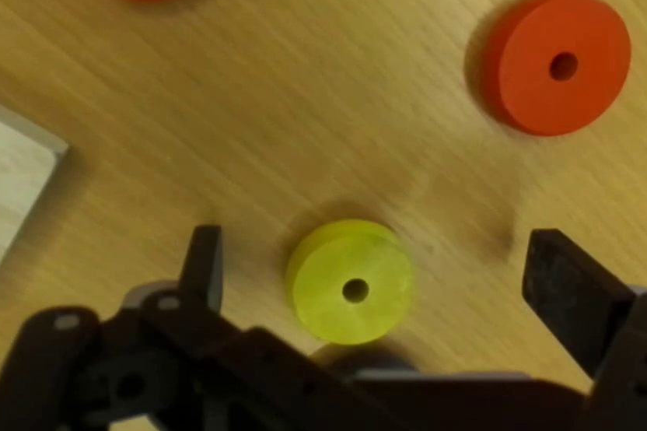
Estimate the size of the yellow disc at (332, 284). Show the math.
Physical span ≈ 3.6 cm
Edges: (287, 292), (414, 272)
Apparent span = √((414 − 287)² + (292 − 272)²) = 129 px
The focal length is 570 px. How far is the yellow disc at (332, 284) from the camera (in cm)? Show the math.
Distance = focal length × physical span ÷ apparent span = 570 × 3.6 ÷ 129 = 15.9 cm
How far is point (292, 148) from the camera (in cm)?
15.6
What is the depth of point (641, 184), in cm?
16.9
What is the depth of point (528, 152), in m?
0.16
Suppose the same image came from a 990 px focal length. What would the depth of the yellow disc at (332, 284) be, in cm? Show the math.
Distance = focal length × physical span ÷ apparent span = 990 × 3.6 ÷ 129 = 27.6 cm
